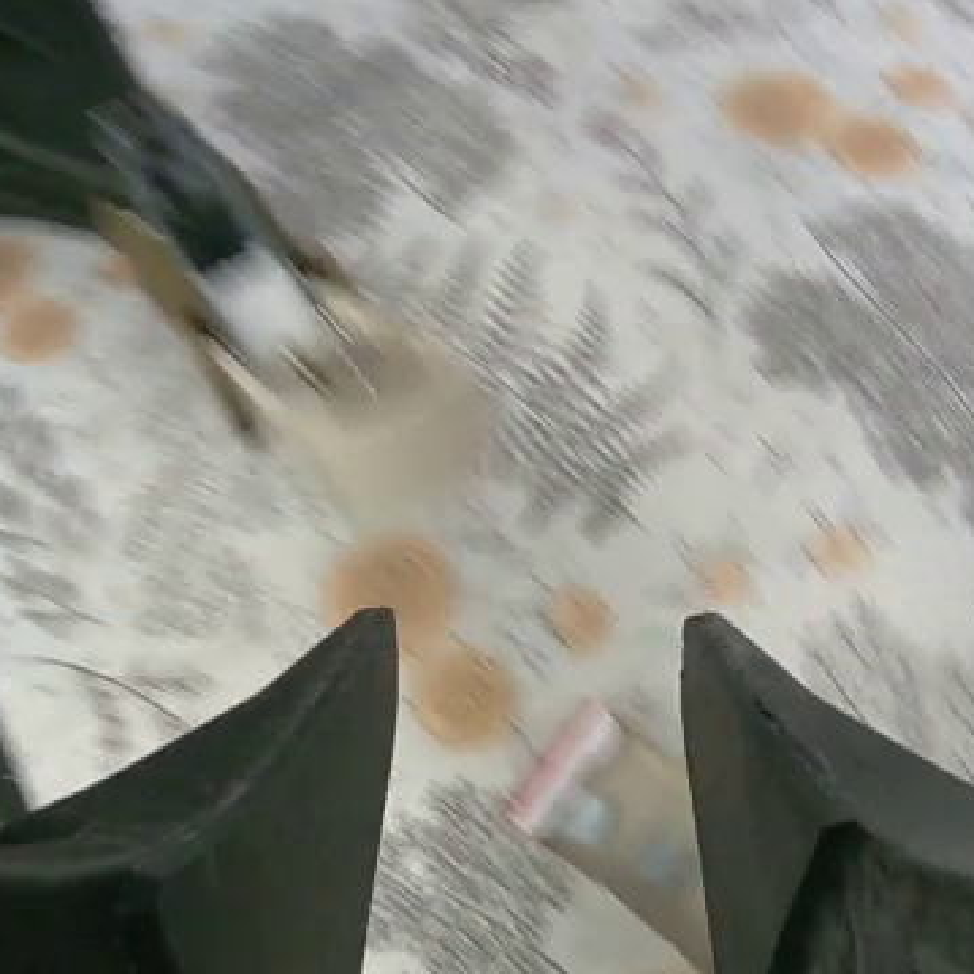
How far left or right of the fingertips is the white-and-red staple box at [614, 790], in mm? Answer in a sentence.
The off-center distance of the white-and-red staple box at [614, 790] from the gripper centerline is 20 mm to the right.
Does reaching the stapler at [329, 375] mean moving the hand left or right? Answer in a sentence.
To grasp the stapler at [329, 375], the jaws have to slide left.
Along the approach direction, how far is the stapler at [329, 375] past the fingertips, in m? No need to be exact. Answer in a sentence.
Along the tool axis, the stapler at [329, 375] sits beyond the tool tip by 0.04 m.
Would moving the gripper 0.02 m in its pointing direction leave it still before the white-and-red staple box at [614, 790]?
yep
